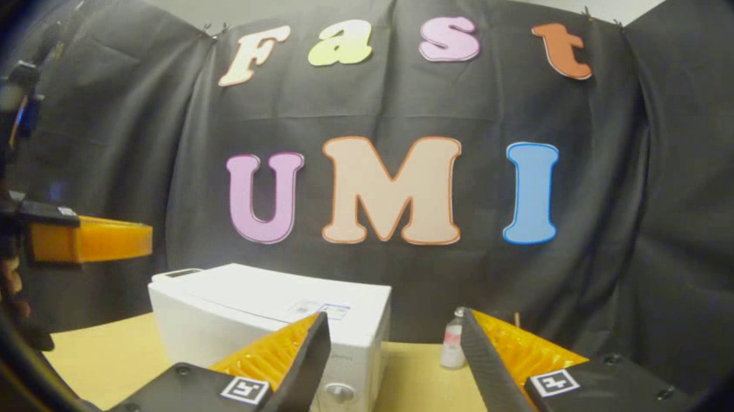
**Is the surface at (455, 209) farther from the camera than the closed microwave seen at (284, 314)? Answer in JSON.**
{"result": true}

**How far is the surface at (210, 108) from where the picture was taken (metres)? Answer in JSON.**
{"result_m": 0.860}

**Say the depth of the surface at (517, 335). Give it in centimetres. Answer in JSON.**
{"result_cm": 10.5}

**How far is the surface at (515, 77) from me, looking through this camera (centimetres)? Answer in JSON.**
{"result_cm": 63.2}

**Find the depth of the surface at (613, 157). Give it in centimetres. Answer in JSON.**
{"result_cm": 53.9}

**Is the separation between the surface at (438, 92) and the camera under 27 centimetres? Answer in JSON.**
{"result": false}

